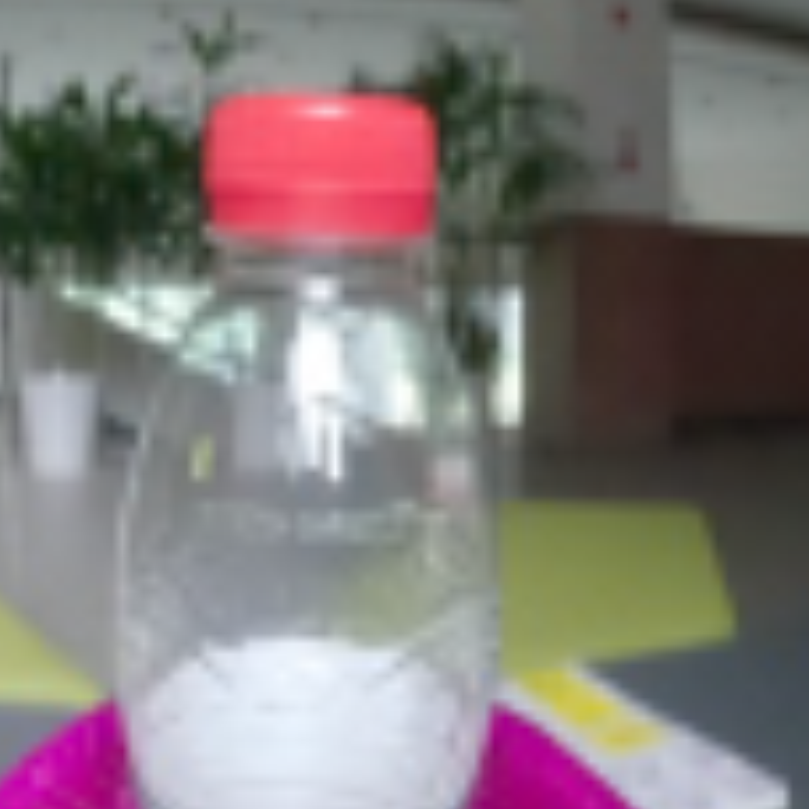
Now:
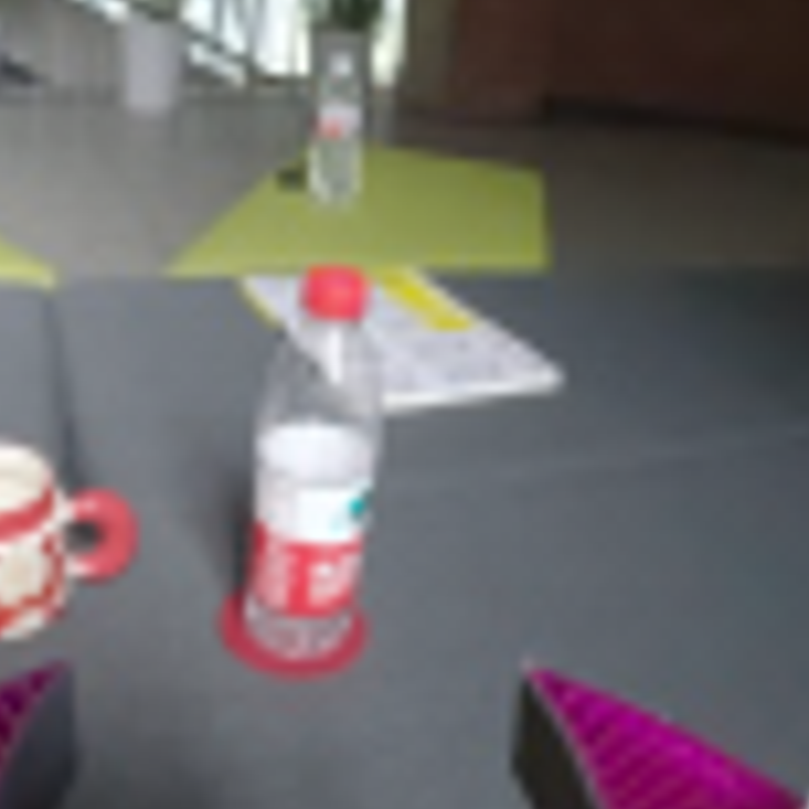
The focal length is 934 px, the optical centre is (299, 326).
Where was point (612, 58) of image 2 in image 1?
[738, 364]
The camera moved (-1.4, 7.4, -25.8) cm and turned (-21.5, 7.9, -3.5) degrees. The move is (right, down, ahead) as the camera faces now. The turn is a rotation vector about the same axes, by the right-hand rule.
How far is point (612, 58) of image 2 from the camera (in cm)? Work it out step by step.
Same point in image 1: (738, 364)
Lens distortion: too large to triangulate
Estimated depth ~ 533.2 cm
